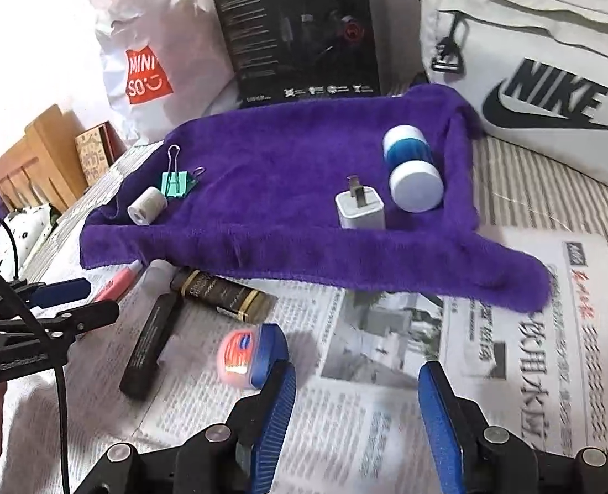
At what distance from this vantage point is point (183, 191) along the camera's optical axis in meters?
0.330

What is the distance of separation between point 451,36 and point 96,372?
0.414 m

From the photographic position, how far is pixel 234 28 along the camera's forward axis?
1.305 feet

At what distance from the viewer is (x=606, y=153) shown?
19.4cm

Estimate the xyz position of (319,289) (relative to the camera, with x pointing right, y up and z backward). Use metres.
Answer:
(0.009, -0.027, -0.212)

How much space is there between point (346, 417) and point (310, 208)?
0.533ft

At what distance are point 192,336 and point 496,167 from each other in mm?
279

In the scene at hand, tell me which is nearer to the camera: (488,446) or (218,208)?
(488,446)

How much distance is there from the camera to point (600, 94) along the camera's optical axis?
17.4 cm

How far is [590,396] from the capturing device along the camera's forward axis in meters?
0.112

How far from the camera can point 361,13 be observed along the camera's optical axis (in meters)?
0.335

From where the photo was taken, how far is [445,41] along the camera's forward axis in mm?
263

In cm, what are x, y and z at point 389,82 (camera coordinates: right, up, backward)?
(11.5, 24.2, -44.2)

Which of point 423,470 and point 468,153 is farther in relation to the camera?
point 468,153

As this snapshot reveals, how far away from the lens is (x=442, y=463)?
0.233 ft

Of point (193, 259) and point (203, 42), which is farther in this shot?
point (203, 42)

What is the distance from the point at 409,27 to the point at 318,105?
8.19 inches

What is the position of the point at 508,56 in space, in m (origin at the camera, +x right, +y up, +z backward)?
(0.169, 0.176, -0.225)

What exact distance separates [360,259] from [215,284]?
99 mm

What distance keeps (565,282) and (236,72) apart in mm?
479

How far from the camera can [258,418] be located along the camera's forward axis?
0.273 ft

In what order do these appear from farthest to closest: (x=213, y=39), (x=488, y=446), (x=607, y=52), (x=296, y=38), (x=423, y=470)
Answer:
1. (x=213, y=39)
2. (x=296, y=38)
3. (x=607, y=52)
4. (x=423, y=470)
5. (x=488, y=446)

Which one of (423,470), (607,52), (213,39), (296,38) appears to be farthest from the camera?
(213,39)
